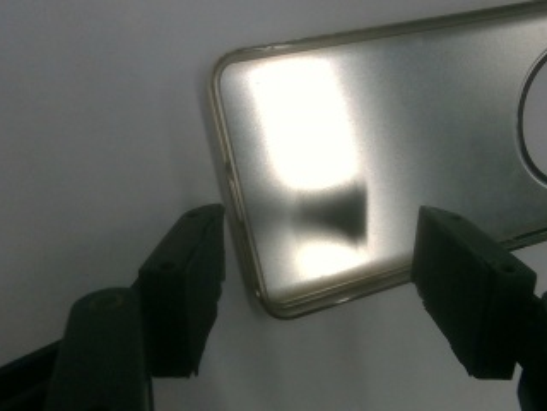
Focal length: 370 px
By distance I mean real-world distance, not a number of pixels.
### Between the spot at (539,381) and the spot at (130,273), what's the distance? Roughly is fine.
Estimated: 10cm.

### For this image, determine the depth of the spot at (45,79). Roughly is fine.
Estimated at 10cm.

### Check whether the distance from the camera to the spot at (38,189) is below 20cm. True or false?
true

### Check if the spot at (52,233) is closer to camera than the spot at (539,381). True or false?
false

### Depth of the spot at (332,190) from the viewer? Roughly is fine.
12cm.

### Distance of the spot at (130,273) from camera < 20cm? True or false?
true

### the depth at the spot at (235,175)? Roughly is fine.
Its depth is about 12cm.

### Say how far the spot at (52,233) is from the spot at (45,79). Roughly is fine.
Around 4cm, point to point.

